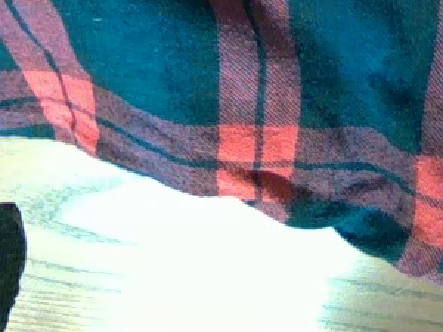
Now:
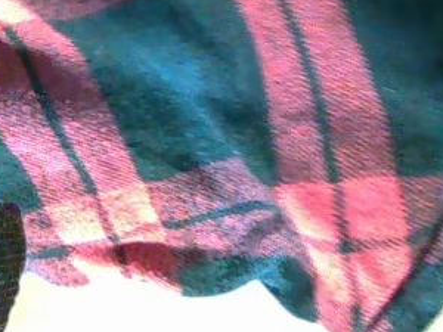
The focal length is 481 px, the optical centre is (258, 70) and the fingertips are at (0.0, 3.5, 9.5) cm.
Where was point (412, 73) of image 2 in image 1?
out of view
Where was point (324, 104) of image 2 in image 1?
out of view
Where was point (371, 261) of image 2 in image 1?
out of view
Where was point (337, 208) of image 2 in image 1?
out of view
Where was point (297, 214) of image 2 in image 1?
[426, 178]
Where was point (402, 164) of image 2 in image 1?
out of view
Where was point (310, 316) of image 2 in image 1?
[393, 254]
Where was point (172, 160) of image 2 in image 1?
[326, 116]
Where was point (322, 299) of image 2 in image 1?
[415, 243]
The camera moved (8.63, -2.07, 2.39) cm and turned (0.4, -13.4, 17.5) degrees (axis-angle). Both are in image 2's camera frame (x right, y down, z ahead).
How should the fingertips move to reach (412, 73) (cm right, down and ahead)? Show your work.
Same point in image 1: out of view, so can't triangulate
Depth by eye ≈ 9.3 cm
Right of the camera = (x - centre x) × depth / focal length = (412 - 258) × 9.3 / 481 = 3.0 cm
Down from the camera = (y - centre y) × depth / focal length = (73 - 70) × 9.3 / 481 = 0.1 cm
From the fingertips = (right, down, depth) - fingertips = (3.0, 0.1, 9.3) - (0.0, 3.5, 9.5) = (3.0, -3.4, -0.2) cm
Would the fingertips close on that exact spot? no
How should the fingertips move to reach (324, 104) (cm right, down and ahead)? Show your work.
Same point in image 1: out of view, so can't triangulate
Depth by eye ≈ 10.5 cm
Right of the camera = (x - centre x) × depth / focal length = (324 - 258) × 10.5 / 481 = 1.4 cm
Down from the camera = (y - centre y) × depth / focal length = (104 - 70) × 10.5 / 481 = 0.7 cm
From the fingertips = (right, down, depth) - fingertips = (1.4, 0.7, 10.5) - (0.0, 3.5, 9.5) = (1.4, -2.8, 1.0) cm
Would the fingertips close on that exact spot? no
